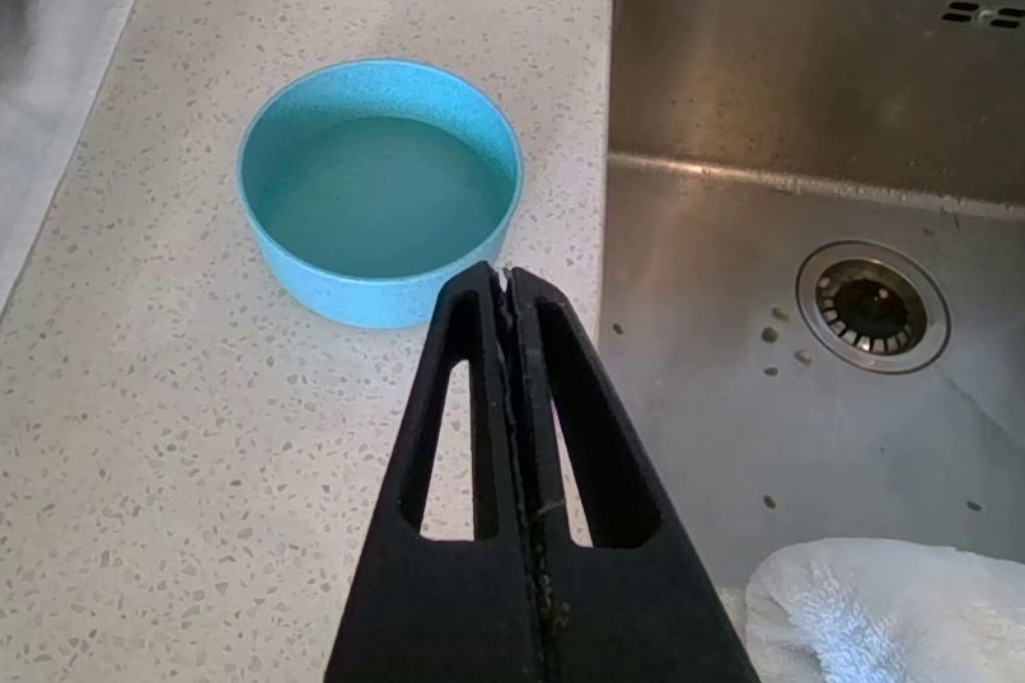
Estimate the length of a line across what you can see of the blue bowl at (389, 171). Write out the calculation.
Real size ~ 11.9 cm
Edge pixels: (276, 276), (477, 91)
Apparent size = sqrt((477 - 276)**2 + (276 - 91)**2) = 273 px
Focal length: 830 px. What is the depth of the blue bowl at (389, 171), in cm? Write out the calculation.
Depth = focal length * real size / apparent size = 830 * 11.9 / 273 = 36.2 cm
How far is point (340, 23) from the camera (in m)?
0.436
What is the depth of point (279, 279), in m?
0.338
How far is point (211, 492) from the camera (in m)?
0.313
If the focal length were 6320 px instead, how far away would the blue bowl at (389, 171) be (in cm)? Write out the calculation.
Depth = focal length * real size / apparent size = 6320 * 11.9 / 273 = 275.5 cm
